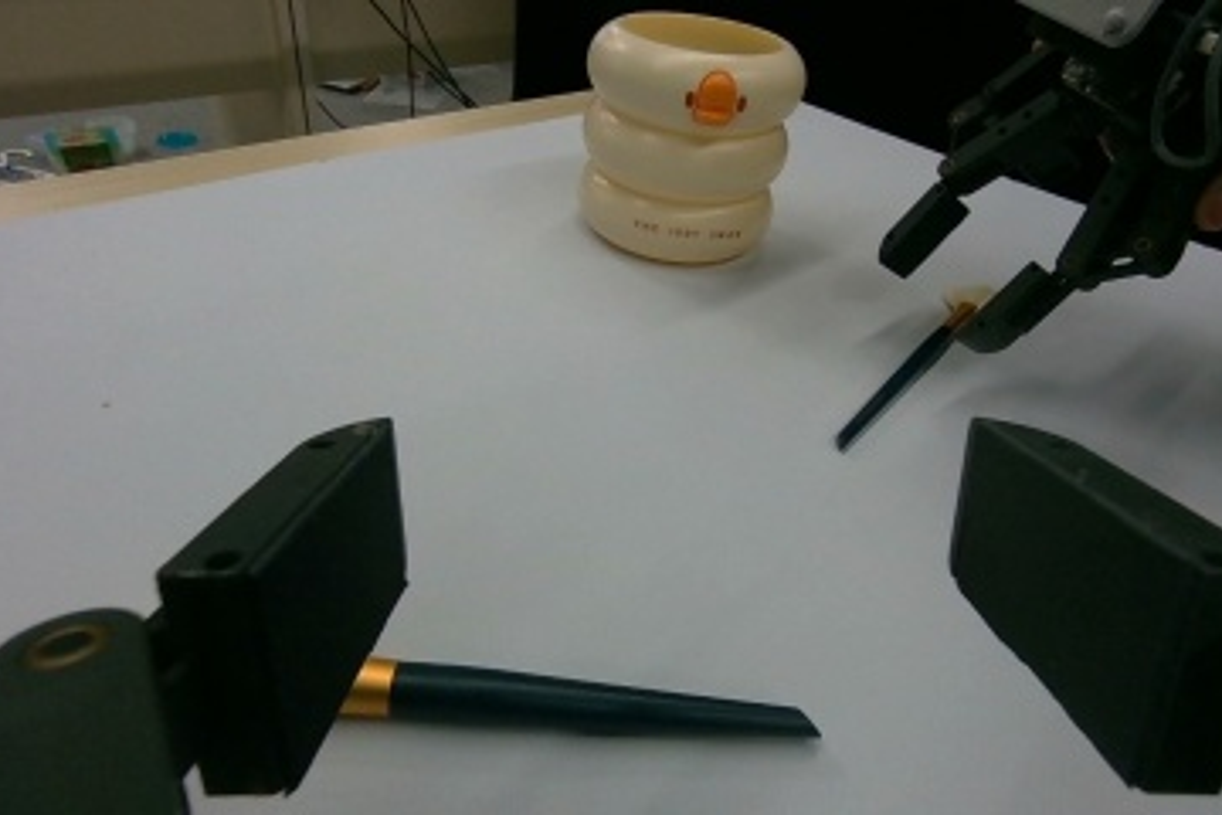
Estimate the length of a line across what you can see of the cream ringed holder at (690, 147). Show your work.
True span ~ 9.5 cm
Edge pixels: (584, 133), (784, 144)
Apparent span = sqrt((784 - 584)**2 + (144 - 133)**2) = 200 px
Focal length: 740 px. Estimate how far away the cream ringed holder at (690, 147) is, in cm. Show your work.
Depth = focal length * true span / apparent span = 740 * 9.5 / 200 = 35.1 cm
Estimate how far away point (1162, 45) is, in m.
0.230
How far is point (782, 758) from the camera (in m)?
0.179
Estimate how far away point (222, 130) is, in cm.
191.3
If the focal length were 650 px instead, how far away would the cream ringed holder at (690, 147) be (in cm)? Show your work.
Depth = focal length * true span / apparent span = 650 * 9.5 / 200 = 30.9 cm
